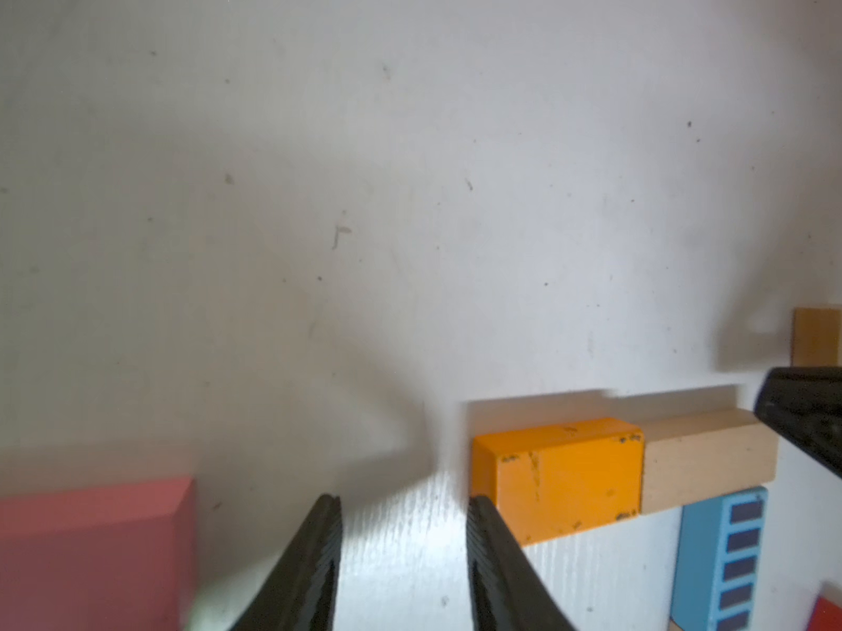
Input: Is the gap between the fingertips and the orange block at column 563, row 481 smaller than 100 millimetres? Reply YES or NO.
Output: YES
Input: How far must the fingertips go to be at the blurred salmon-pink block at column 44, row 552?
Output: 3.0 inches
